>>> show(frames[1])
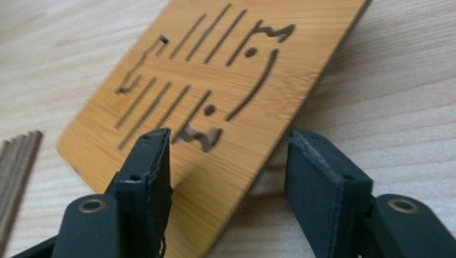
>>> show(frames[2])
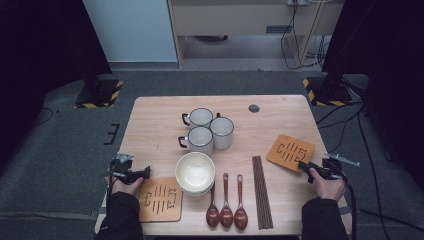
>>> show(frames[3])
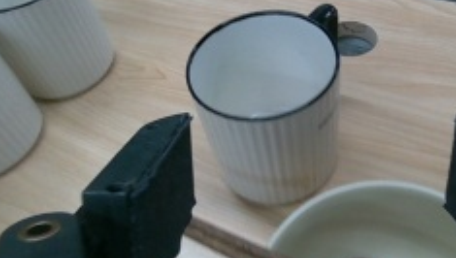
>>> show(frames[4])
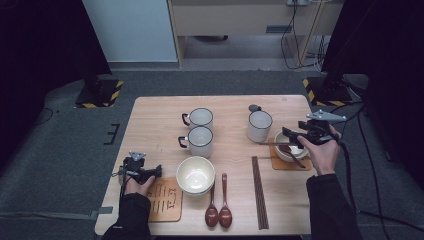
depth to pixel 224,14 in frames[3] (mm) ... 426
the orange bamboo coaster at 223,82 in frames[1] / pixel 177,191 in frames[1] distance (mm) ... 50
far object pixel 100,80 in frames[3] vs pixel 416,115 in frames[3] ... pixel 100,80 in frames[3]
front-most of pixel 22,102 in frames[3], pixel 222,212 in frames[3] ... pixel 222,212 in frames[3]
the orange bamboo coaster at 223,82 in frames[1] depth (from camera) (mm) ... 129
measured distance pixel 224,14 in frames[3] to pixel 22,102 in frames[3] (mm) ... 198
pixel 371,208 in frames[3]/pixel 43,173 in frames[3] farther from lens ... pixel 43,173 in frames[3]
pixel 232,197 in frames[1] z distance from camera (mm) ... 104
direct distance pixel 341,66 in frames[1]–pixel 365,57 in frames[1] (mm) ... 11
